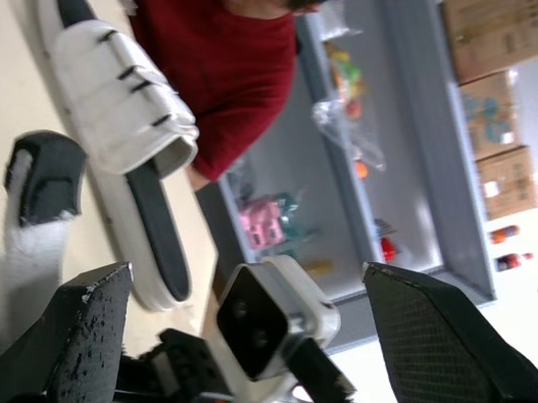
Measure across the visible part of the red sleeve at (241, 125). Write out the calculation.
Actual size ≈ 10.2 cm
Opposite edges: (224, 107), (255, 139)
Size in the image = √((255 − 224)² + (139 − 107)²) = 45 px
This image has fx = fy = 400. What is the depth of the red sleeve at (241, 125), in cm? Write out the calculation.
Depth = focal length × actual size ÷ size in the image = 400 × 10.2 ÷ 45 = 90.7 cm
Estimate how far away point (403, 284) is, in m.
0.085
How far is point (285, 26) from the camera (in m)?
0.866
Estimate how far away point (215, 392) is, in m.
0.175
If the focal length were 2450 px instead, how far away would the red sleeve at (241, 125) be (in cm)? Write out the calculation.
Depth = focal length × actual size ÷ size in the image = 2450 × 10.2 ÷ 45 = 555.3 cm
